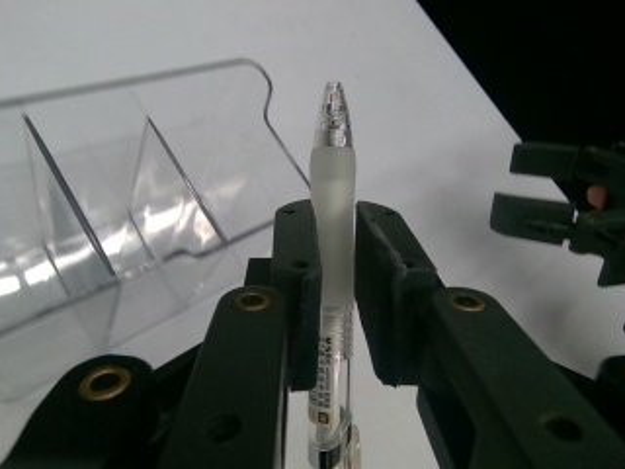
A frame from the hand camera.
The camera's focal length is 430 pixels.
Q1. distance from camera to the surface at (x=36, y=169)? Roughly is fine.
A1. ~21 centimetres

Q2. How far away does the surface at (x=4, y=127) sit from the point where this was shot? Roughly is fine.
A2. ~21 centimetres

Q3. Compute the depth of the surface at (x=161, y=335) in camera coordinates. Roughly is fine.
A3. ~20 centimetres

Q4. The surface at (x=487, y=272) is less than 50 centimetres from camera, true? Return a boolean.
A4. true

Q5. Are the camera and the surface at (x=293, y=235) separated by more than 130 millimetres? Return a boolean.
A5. false

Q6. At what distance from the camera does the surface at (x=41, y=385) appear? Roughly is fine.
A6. ~18 centimetres

